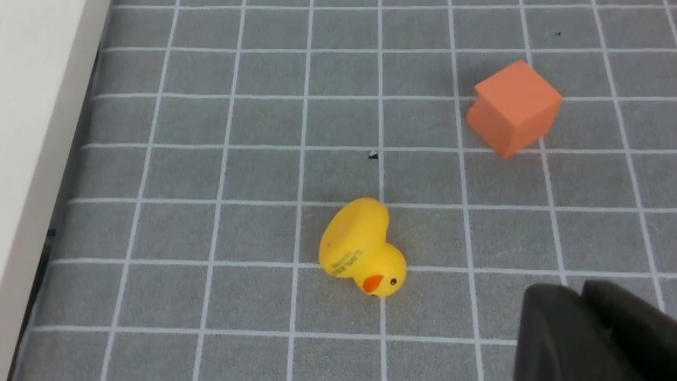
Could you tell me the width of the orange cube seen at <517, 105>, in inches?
1.9
